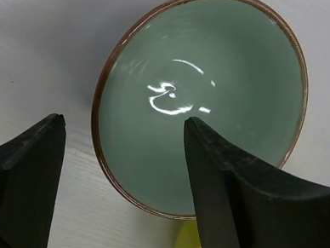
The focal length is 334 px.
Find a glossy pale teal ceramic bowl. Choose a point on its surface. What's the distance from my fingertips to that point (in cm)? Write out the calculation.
Where the fingertips would meet: pixel (125, 121), depth: about 14.9 cm
Glossy pale teal ceramic bowl: pixel (204, 97), depth: about 20.6 cm
Forward = object depth - fingertip depth = 20.6 - 14.9 = 5.7 cm
Right of the fingertips: about 4.7 cm
Down from the fingertips: about -0.8 cm
Total distance = sqrt(forward^2 + right^2 + down^2) = sqrt(5.7^2 + 4.7^2 + (-0.8)^2) = 7.4 cm
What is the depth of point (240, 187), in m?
0.071
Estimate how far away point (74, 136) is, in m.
0.214
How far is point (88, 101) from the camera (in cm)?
21.1
